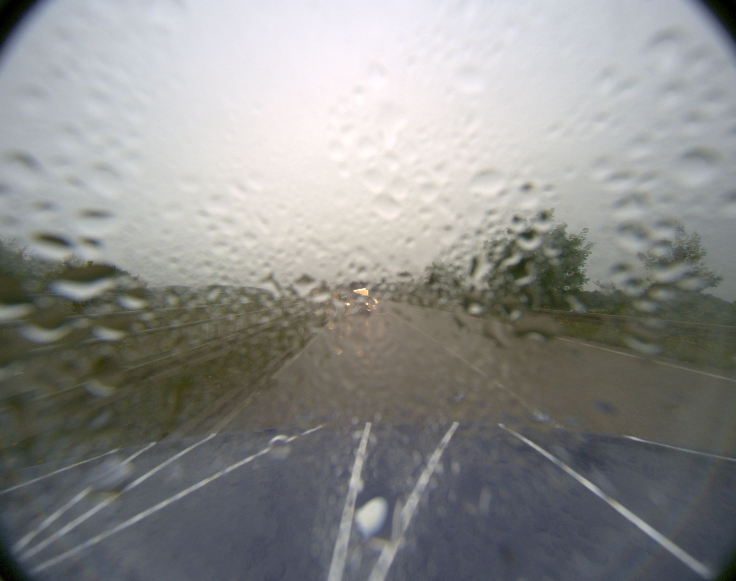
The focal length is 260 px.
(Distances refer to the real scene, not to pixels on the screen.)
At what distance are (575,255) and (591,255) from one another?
155 cm

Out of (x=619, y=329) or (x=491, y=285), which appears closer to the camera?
(x=619, y=329)

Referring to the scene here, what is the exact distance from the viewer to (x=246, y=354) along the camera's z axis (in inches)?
236

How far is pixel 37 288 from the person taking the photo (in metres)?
20.6

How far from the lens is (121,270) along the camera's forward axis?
28743mm

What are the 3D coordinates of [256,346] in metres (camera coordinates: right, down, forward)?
(-2.55, 1.20, 5.84)

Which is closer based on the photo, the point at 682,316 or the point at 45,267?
the point at 682,316

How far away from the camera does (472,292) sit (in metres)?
31.2

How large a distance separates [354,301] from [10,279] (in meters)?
25.7

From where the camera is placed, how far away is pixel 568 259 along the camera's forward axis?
13.9 metres

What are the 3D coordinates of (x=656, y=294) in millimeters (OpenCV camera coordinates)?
(11745, 42, 10574)

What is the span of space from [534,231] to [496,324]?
702 cm

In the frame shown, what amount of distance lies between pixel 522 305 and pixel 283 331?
55.1ft

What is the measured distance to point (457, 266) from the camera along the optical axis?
30464mm

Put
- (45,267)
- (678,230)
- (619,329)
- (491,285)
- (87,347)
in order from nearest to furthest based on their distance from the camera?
(87,347), (619,329), (678,230), (491,285), (45,267)

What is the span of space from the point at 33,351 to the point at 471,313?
621 inches

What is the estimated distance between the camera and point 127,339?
6879 millimetres

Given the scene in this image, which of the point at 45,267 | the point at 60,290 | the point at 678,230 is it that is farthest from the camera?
the point at 45,267

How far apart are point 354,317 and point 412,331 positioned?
6.89 m

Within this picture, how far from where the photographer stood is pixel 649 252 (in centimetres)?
1099

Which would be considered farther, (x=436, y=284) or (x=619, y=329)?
(x=436, y=284)

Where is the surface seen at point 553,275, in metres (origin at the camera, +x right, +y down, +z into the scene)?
(9.65, -0.93, 13.52)

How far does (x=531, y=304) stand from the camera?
51.6 ft
